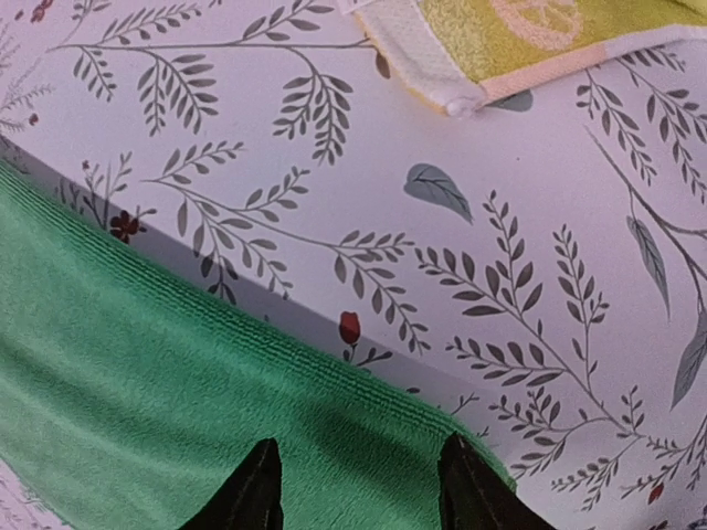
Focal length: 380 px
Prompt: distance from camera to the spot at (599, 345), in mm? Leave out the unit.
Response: 106

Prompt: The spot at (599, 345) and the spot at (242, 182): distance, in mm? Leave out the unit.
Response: 127

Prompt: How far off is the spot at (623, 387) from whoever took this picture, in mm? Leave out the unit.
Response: 105

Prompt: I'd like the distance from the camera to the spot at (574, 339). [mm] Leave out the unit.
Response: 106

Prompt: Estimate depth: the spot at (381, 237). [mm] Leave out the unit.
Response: 109

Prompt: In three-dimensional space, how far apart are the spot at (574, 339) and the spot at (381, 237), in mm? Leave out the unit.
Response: 71

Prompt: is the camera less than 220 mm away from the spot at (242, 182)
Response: yep

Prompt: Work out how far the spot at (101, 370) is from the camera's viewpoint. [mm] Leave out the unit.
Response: 108

